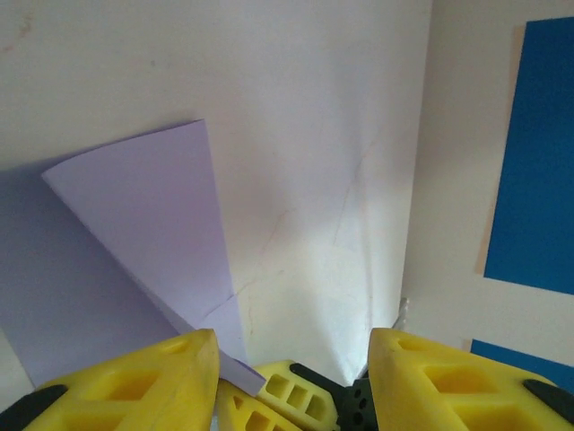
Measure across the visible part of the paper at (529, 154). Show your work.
True size ≈ 41.2 cm
Opposite edges: (529, 22), (529, 285)
Apparent size = 285 − 22 = 263 px
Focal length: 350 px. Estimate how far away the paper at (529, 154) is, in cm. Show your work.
Depth = focal length × true size ÷ apparent size = 350 × 41.2 ÷ 263 = 54.8 cm
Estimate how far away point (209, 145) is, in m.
0.17
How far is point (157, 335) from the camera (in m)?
0.16
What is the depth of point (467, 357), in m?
0.07
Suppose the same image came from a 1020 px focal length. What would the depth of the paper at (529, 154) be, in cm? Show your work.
Depth = focal length × true size ÷ apparent size = 1020 × 41.2 ÷ 263 = 159.8 cm
